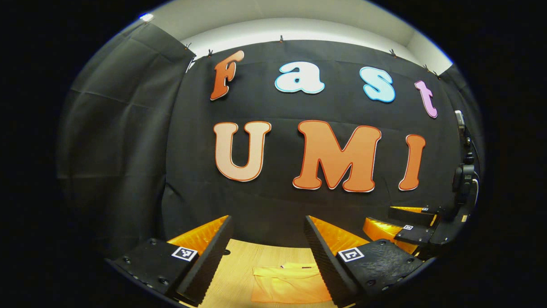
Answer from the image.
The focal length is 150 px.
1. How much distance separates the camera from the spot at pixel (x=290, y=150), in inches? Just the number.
24.0
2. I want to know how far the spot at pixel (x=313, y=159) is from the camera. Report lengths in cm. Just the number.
58.2
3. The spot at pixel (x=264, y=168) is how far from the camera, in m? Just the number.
0.631
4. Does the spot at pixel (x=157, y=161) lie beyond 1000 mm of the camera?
Nope
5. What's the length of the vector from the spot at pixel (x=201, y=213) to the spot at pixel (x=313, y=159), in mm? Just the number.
700
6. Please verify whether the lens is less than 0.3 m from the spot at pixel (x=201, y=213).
Nope
